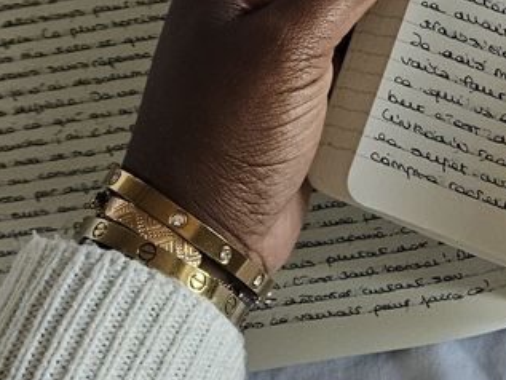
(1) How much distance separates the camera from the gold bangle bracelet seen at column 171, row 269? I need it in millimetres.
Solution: Roughly 640 millimetres.
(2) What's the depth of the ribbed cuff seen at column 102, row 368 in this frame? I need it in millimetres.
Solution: Approximately 610 millimetres.
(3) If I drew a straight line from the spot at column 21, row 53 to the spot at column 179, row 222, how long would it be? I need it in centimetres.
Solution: The distance is about 10.7 centimetres.
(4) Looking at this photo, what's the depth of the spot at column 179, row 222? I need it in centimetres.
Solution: 64.3 centimetres from the camera.
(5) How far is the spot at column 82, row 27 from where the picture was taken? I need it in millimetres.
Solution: About 724 millimetres from the camera.
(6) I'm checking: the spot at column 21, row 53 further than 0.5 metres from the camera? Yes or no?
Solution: Yes.
